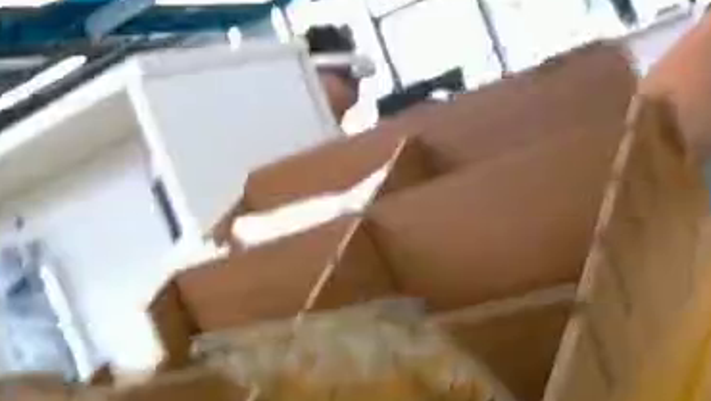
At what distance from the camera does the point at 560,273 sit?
0.296 m

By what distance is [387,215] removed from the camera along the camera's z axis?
31.1 centimetres

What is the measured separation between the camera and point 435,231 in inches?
12.06

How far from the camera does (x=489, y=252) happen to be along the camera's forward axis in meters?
0.301

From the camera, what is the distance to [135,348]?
903 millimetres

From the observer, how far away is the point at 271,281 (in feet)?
1.093
